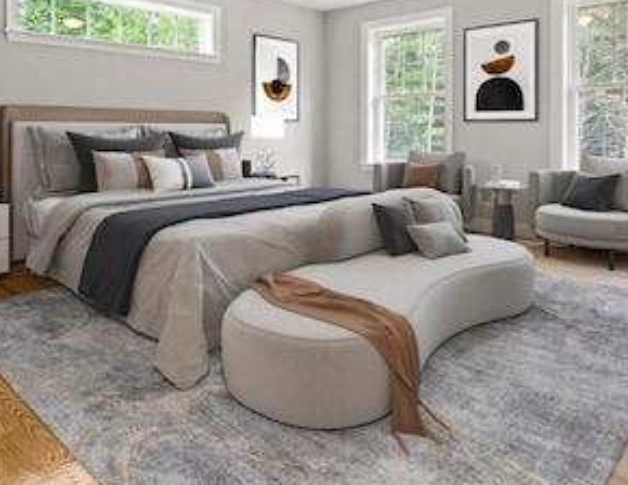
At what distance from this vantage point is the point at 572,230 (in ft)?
14.0

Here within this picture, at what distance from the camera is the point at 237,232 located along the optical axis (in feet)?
8.67

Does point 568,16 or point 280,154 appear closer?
point 568,16

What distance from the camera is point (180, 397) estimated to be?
2185mm

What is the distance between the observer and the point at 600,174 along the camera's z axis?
4503 mm

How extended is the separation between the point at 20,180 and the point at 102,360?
2.11 m

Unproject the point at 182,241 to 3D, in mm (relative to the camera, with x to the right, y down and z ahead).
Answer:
(-630, -37, 2512)

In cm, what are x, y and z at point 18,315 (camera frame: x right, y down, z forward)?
(-165, 36, 297)

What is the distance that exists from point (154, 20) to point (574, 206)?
4.09m

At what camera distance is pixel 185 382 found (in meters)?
2.25

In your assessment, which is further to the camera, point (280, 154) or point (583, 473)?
point (280, 154)

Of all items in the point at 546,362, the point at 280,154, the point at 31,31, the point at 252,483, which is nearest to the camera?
the point at 252,483

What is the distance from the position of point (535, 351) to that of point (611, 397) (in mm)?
397

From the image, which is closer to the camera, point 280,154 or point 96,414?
point 96,414

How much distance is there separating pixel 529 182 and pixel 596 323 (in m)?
2.04

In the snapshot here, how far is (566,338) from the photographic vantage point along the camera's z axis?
283cm

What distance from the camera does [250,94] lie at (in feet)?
18.6

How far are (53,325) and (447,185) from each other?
3.78 m

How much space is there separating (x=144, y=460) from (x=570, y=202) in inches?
153

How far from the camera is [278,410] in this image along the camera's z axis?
202 centimetres

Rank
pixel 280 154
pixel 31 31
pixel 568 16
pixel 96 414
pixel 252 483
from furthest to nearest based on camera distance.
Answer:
pixel 280 154 > pixel 568 16 > pixel 31 31 > pixel 96 414 > pixel 252 483

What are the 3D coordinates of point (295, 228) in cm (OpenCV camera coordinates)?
(-11, -11, 289)

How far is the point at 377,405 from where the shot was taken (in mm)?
2032
